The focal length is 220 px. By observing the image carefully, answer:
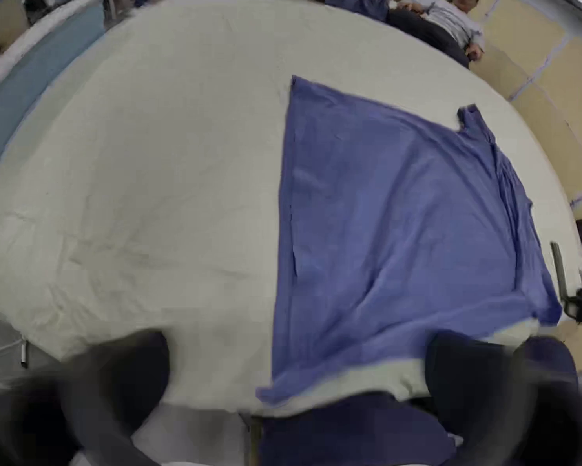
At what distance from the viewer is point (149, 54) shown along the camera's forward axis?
274mm

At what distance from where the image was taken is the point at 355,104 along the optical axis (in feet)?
0.996

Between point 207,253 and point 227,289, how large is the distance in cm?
3.8

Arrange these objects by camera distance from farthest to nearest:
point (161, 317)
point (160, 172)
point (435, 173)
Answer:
point (435, 173)
point (160, 172)
point (161, 317)

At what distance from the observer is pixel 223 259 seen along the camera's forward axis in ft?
0.644

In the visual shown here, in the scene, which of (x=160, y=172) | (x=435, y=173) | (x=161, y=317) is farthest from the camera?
(x=435, y=173)

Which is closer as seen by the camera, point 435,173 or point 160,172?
point 160,172

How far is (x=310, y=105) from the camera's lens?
0.281 meters

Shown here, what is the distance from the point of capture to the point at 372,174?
0.844 feet

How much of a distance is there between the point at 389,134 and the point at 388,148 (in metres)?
0.034

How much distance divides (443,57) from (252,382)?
1231 millimetres

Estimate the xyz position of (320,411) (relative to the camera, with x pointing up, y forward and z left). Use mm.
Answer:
(-160, 158, -25)

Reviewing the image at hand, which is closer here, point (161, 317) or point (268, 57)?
point (161, 317)

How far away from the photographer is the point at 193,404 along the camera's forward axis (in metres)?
0.150

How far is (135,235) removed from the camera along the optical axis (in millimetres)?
185

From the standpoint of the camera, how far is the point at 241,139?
241mm

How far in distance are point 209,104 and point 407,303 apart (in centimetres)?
33.8

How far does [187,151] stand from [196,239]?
105mm

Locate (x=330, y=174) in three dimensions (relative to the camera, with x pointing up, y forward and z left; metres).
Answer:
(0.066, 0.246, -0.045)

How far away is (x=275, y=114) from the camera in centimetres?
26.4

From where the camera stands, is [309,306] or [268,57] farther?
[268,57]

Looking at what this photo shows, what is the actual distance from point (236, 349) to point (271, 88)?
1.081ft

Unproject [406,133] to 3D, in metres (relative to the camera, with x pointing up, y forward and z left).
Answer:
(0.159, 0.305, -0.186)
